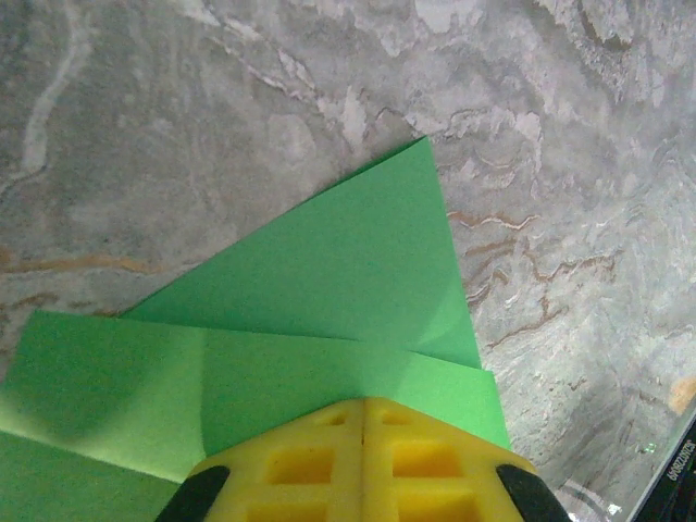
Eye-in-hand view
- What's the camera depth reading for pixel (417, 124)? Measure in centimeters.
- 8.9 centimetres
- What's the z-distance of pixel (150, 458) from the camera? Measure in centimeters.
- 6.2 centimetres
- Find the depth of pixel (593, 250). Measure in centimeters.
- 15.5 centimetres
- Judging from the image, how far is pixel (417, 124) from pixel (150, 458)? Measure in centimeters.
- 7.7 centimetres
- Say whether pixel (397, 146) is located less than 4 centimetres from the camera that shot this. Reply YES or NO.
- NO
